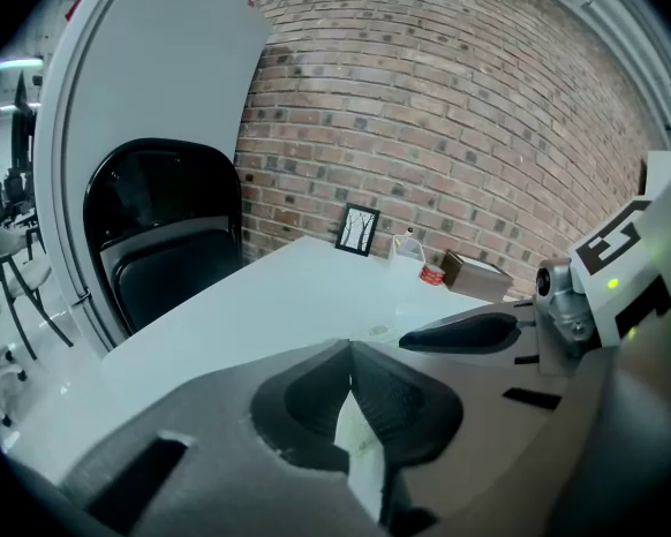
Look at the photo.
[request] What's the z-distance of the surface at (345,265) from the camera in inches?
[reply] 18.1 in
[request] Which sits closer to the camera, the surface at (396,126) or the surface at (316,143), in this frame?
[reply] The surface at (396,126)
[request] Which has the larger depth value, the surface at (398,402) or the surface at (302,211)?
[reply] The surface at (302,211)
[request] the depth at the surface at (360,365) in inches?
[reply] 3.6 in
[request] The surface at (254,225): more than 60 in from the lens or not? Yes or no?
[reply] No
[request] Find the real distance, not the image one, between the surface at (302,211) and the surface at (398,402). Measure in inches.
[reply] 23.6 in
